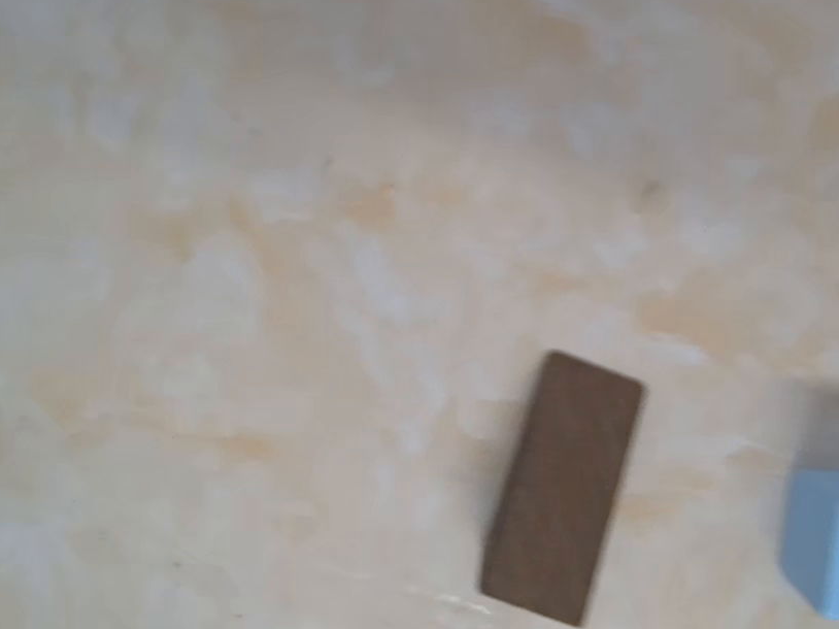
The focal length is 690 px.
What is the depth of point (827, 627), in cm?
20.4
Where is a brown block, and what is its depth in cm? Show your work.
Position in the image: (554, 515)
Edge pixels: (509, 473), (613, 501)
Apparent size = sqrt((613 - 509)^2 + (501 - 473)^2) = 108 px
Real size: about 2.9 cm
Depth = focal length * real size / apparent size = 690 * 2.9 / 108 = 18.5 cm
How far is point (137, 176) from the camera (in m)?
0.187
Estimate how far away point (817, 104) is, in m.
0.181
